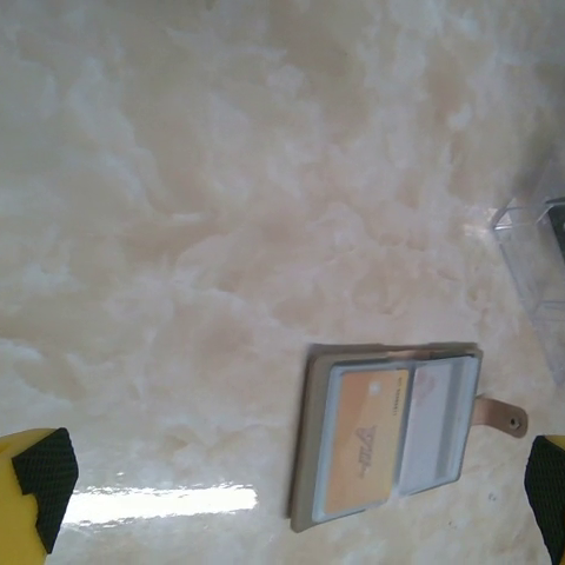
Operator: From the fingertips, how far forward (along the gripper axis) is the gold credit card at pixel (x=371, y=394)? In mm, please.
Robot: 152
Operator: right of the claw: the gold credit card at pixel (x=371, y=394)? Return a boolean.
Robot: true
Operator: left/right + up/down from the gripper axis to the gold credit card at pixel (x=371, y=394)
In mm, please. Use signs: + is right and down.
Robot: 43, 108
